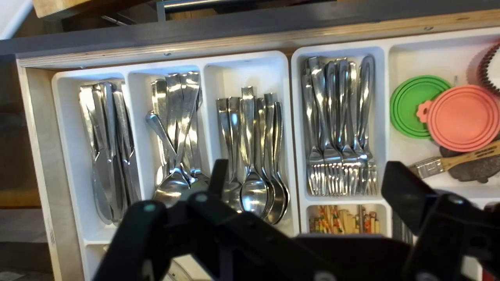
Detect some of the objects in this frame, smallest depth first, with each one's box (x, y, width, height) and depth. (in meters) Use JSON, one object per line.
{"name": "pink silicone lid", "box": [417, 85, 83, 67], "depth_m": 0.394}
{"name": "white cutlery tray", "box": [291, 28, 209, 252], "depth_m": 0.394}
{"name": "silver metal fork", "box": [358, 55, 19, 140], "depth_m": 0.402}
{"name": "green silicone lid", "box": [390, 75, 61, 64], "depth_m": 0.410}
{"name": "wooden handle brush", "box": [408, 140, 92, 39], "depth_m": 0.417}
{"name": "silver metal fork", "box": [338, 60, 21, 136], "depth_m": 0.419}
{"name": "wooden drawer", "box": [17, 10, 483, 270], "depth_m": 0.420}
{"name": "silver metal fork", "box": [301, 61, 25, 135], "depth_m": 0.425}
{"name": "silver metal spoon", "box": [271, 102, 18, 117], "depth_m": 0.433}
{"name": "silver metal spoon", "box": [240, 87, 28, 130], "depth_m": 0.443}
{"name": "silver metal spoon", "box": [228, 97, 15, 115], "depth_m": 0.444}
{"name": "white cutlery tray", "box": [52, 51, 247, 228], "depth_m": 0.444}

